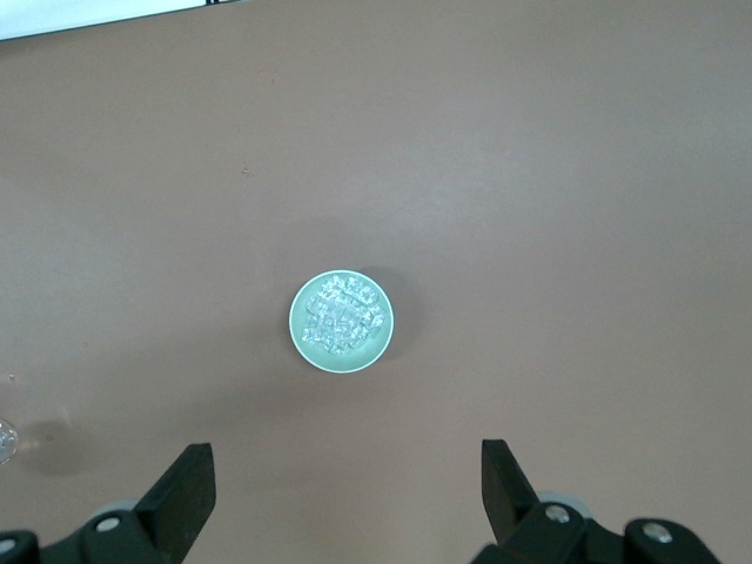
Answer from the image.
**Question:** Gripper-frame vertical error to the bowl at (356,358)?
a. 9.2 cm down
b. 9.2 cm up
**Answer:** a. 9.2 cm down

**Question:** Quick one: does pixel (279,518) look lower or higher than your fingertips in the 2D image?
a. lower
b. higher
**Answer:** a. lower

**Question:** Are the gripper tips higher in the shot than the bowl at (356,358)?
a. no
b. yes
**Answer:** a. no

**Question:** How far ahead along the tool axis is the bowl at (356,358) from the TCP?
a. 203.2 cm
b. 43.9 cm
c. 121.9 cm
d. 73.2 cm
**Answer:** b. 43.9 cm

